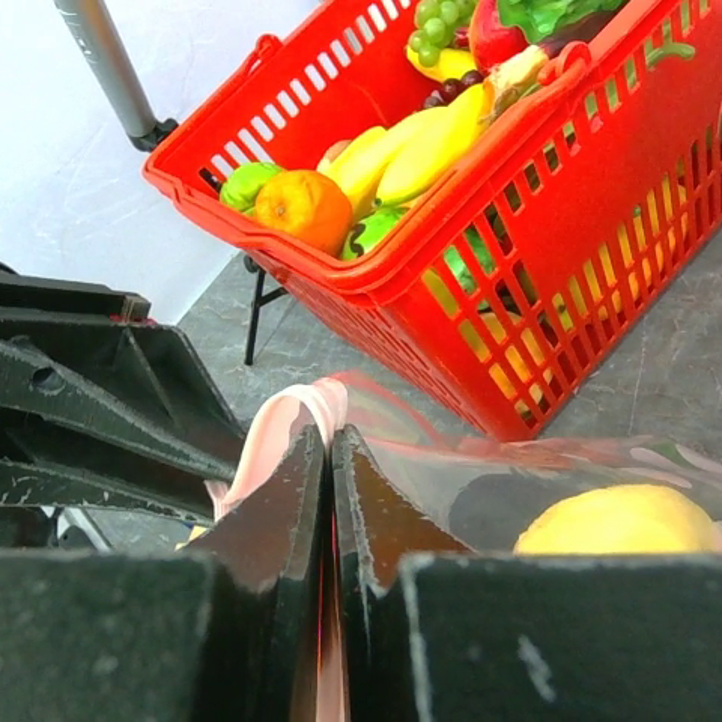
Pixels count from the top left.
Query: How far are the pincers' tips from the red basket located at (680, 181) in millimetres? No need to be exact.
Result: around 383 millimeters
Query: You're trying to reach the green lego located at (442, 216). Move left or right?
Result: not in the image
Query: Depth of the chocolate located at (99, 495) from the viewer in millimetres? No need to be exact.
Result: can't see any chocolate
